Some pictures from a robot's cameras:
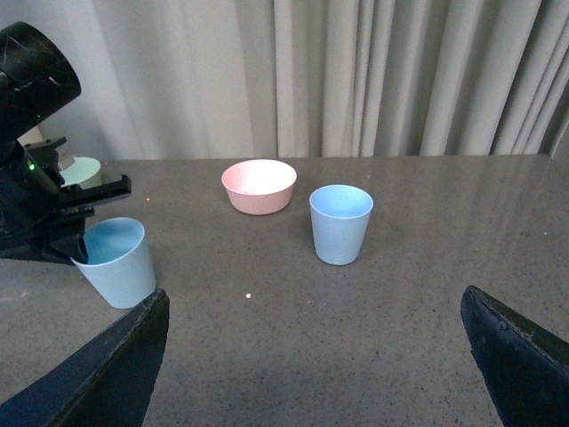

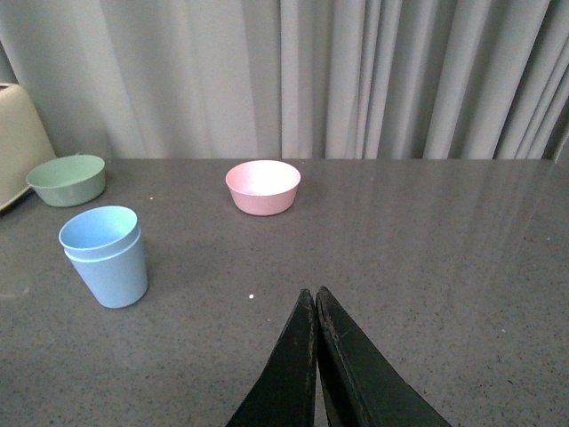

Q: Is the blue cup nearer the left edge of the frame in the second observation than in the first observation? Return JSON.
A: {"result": "yes"}
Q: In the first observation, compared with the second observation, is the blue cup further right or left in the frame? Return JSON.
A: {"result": "right"}
